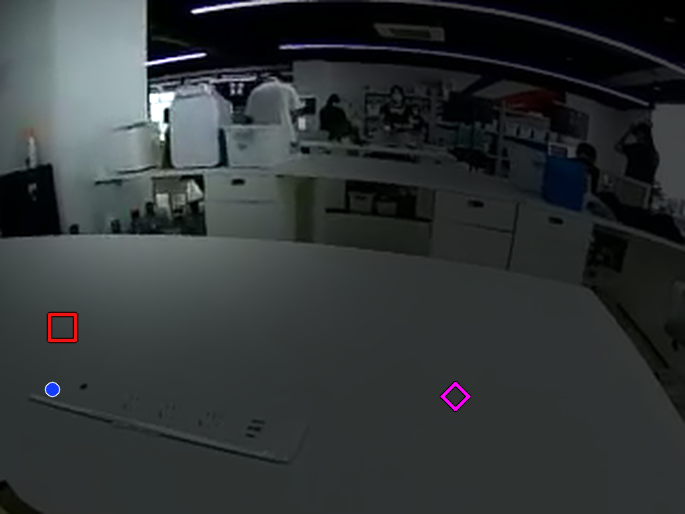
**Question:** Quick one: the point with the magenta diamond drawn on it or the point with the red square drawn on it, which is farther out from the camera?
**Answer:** the point with the red square drawn on it

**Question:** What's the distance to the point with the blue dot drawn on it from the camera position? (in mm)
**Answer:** ~390 mm

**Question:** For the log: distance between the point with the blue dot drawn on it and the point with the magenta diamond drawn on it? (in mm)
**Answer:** ~428 mm

